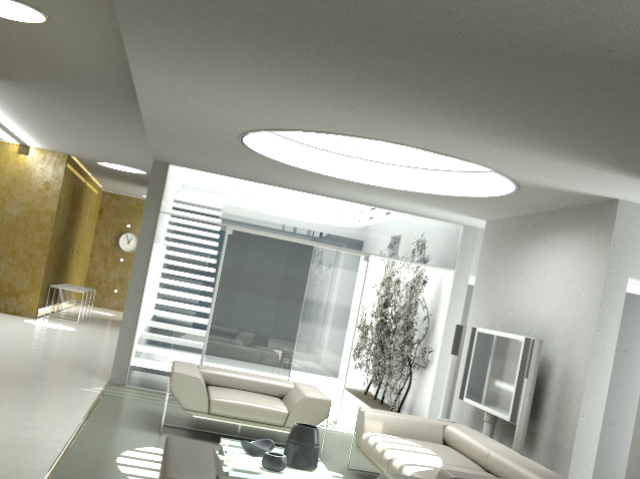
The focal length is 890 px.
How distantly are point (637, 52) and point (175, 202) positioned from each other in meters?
7.55

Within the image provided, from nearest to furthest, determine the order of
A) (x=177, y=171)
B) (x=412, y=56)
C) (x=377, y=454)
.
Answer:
(x=412, y=56)
(x=377, y=454)
(x=177, y=171)

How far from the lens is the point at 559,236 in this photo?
8.24m

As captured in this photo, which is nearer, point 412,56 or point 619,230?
point 412,56

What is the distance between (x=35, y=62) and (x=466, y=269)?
562cm

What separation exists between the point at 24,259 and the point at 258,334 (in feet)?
27.1

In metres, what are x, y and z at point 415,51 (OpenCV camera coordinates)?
(0.45, -0.89, 4.28)

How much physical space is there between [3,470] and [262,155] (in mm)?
4045

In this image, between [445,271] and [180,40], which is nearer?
[180,40]

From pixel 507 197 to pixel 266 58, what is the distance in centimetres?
399

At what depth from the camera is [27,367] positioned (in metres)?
10.4

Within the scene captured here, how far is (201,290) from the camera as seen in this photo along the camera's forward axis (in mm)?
10645

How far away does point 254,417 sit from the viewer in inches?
312

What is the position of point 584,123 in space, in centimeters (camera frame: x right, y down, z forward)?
(148, -65, 505)

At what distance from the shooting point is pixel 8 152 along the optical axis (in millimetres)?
17230

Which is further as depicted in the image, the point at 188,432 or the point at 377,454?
the point at 188,432

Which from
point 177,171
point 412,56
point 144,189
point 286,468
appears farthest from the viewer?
point 144,189

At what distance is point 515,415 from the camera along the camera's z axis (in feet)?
25.6

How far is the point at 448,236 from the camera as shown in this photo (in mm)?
11143

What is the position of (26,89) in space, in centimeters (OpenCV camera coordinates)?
(-362, -185, 1094)

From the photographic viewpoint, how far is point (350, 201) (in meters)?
11.0

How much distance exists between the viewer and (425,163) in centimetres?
892

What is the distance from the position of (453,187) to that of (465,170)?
21 centimetres
